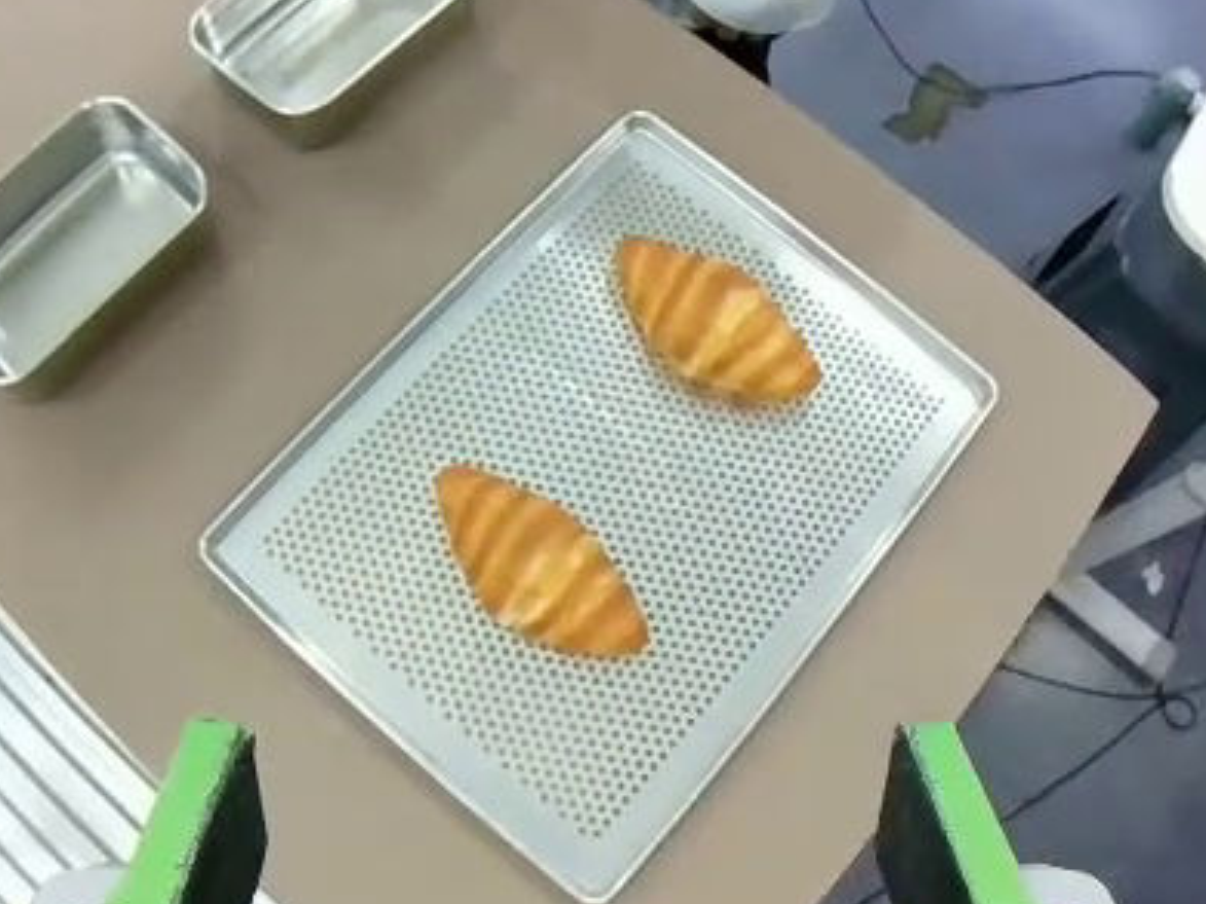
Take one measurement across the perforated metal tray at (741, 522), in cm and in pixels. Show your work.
Real span ≈ 30.7 cm
Opposite edges: (411, 328), (805, 656)
Apparent span = √((805 - 411)² + (656 - 328)²) = 513 px
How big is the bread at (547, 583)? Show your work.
Real span ≈ 12.5 cm
Opposite edges: (470, 467), (595, 655)
Apparent span = √((595 - 470)² + (655 - 467)²) = 226 px
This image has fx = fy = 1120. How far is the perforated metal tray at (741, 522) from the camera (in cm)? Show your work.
Distance from the camera = focal length · real span / apparent span = 1120 · 30.7 / 513 = 67.0 cm
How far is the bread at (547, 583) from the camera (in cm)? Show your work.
Distance from the camera = focal length · real span / apparent span = 1120 · 12.5 / 226 = 61.9 cm
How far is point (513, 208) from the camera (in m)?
0.714
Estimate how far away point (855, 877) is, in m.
1.449
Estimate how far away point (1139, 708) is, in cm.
154.0
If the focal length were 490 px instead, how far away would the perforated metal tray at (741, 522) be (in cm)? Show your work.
Distance from the camera = focal length · real span / apparent span = 490 · 30.7 / 513 = 29.3 cm
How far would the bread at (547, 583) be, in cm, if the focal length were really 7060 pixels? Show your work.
Distance from the camera = focal length · real span / apparent span = 7060 · 12.5 / 226 = 390.5 cm
